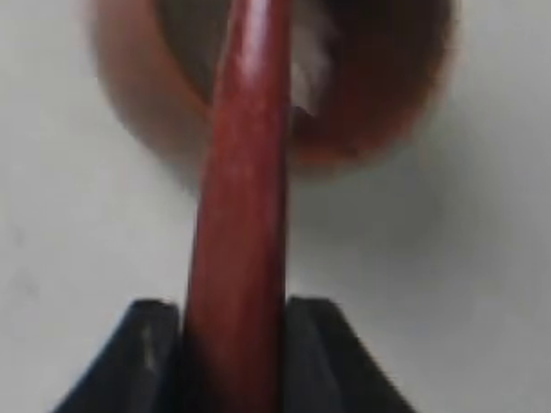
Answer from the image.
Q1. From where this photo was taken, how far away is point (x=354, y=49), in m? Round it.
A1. 0.22 m

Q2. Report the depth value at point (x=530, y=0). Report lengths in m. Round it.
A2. 0.28 m

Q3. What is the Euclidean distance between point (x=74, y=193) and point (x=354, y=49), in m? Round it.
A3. 0.08 m

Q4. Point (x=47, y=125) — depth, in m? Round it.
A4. 0.24 m

